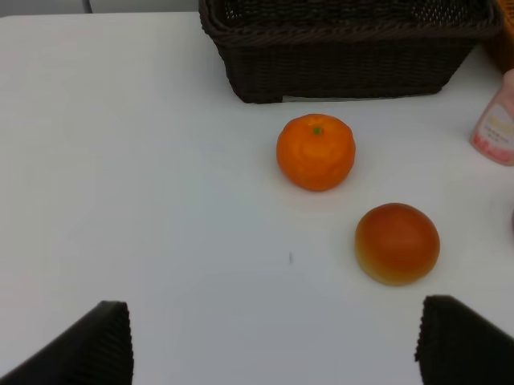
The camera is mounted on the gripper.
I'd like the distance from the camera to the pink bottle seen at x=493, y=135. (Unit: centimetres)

roughly 44.0 cm

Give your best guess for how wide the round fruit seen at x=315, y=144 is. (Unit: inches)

roughly 2.7 in

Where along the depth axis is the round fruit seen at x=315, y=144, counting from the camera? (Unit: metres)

roughly 0.415 m

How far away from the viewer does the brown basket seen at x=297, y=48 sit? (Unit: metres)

roughly 0.440 m

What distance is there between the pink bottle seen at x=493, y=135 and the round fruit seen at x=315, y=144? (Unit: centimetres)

roughly 16.4 cm

